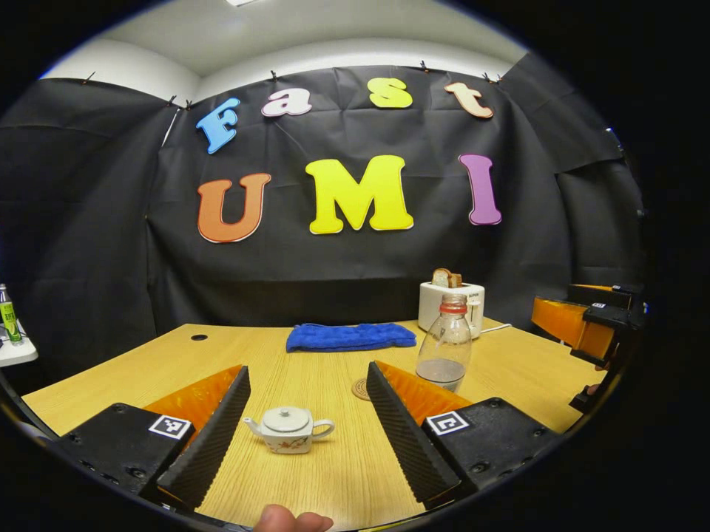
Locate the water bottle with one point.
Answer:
[444,344]

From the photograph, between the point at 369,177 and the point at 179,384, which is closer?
the point at 179,384

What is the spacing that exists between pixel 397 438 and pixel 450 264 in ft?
2.422

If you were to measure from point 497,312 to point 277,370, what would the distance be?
0.746 metres

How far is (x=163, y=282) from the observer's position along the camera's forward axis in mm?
707

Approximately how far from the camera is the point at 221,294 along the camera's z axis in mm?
725

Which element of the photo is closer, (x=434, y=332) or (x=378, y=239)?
(x=434, y=332)

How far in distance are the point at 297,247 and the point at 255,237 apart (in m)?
0.158

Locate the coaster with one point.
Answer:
(362, 388)

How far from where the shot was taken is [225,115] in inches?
30.99

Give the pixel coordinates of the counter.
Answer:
[527,369]

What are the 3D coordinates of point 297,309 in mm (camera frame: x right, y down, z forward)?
(-183, 160, 737)

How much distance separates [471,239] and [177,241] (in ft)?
3.516

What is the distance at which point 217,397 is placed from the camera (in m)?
0.087

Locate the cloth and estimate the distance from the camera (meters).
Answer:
(350, 337), 0.573 meters

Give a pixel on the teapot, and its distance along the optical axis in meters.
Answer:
[288, 430], 0.171 meters

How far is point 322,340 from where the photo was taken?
1.818 ft

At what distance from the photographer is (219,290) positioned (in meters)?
0.723

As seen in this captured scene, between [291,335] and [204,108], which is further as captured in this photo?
[204,108]

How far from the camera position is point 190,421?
5.9 centimetres

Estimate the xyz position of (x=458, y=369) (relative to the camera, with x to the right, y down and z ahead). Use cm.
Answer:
(10.5, 10.9, 19.3)

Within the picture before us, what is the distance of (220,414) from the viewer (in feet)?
0.236
